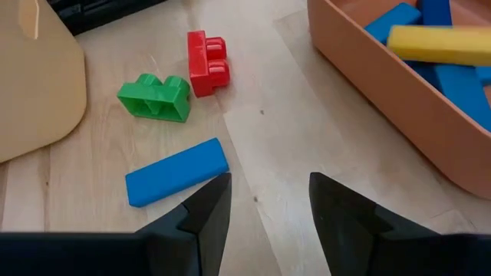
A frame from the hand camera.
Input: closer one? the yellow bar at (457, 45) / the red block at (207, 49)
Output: the yellow bar
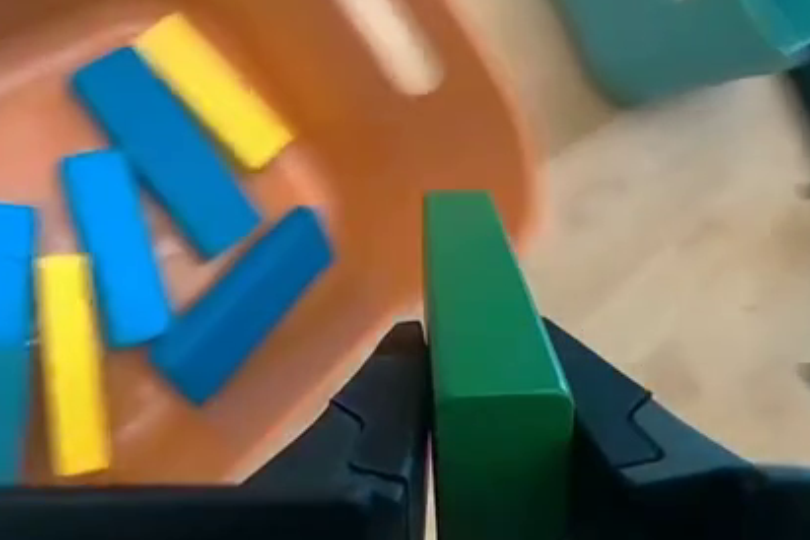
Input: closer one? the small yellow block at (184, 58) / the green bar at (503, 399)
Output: the green bar
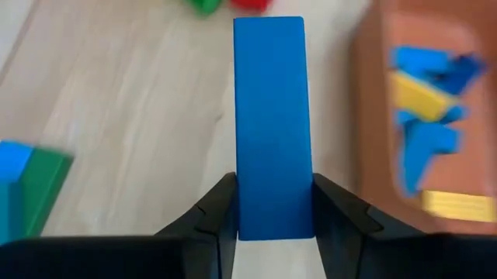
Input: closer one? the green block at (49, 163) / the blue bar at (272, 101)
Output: the blue bar
